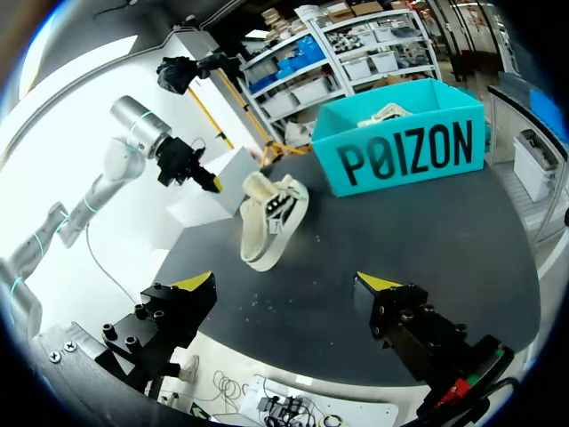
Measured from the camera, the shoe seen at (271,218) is 41.2 cm away.
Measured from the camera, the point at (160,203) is 146.9 cm away.
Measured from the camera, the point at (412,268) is 23.9 cm away.
